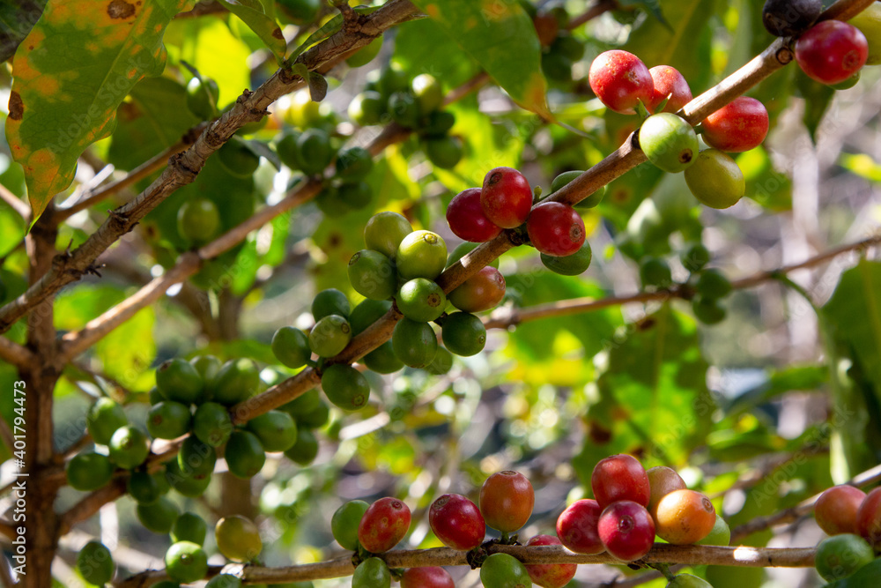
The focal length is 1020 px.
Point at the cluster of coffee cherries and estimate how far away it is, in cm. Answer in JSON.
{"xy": [675, 130], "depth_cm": 19.0}
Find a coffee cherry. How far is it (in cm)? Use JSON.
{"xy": [736, 125], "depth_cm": 19.9}
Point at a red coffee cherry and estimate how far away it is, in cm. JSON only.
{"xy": [832, 51], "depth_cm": 18.7}
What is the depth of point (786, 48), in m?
0.193
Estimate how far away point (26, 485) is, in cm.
29.6
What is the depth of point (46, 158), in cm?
22.1
